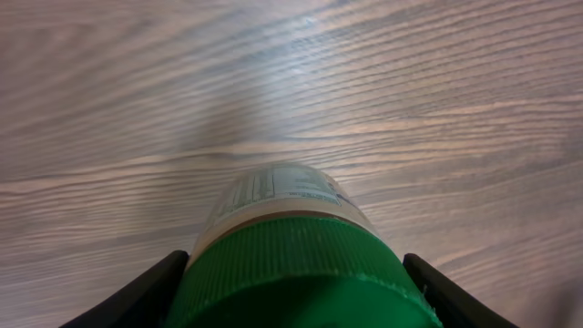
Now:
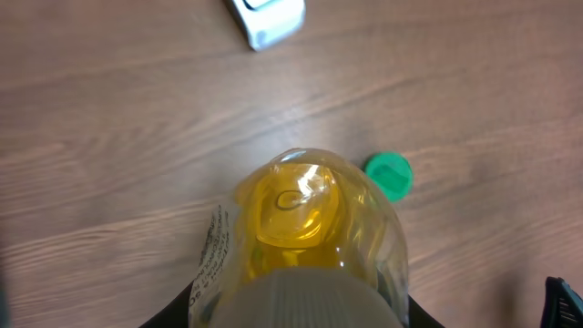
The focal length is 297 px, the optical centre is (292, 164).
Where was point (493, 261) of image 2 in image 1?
[557, 265]
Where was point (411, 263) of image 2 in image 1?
[448, 261]
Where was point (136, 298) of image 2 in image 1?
[63, 285]
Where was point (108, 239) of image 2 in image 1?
[13, 204]
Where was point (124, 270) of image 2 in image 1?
[42, 248]
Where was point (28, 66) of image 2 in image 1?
out of view
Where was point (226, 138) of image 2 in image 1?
[193, 59]
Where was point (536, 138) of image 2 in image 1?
out of view
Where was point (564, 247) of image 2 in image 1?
out of view
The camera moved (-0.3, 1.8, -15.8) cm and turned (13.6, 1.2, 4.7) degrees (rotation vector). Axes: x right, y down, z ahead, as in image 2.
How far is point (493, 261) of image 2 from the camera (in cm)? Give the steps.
Same point in image 1: (557, 265)
Lens distortion: small
Corrected for the turn = (557, 265) rotated by (-13.6, -1.2, -4.7) degrees = (585, 324)
Parallax in x = 585 - 493 = 92 px
Pixels from centre = 585 - 292 = 293 px
Depth = (focal length * move right - pixels from centre * move ahead) / parallax = (297 * (-0.3) - 293 * (-15.8)) / 92 = (-89.1 - (-4629.4)) / 92 = 4540.3 / 92 = 49.4 cm
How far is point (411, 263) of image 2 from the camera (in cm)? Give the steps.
Same point in image 1: (448, 261)
Lens distortion: small
Corrected for the turn = (448, 261) rotated by (-13.6, -1.2, -4.7) degrees = (468, 330)
Parallax in y = 330 - 263 = 67 px
Pixels from centre = 330 - 164 = 166 px
Depth = (focal length * move down - pixels from centre * move ahead) / parallax = (297 * 1.8 - 166 * (-15.8)) / 67 = (534.6 - (-2622.8)) / 67 = 3157.4 / 67 = 47.1 cm
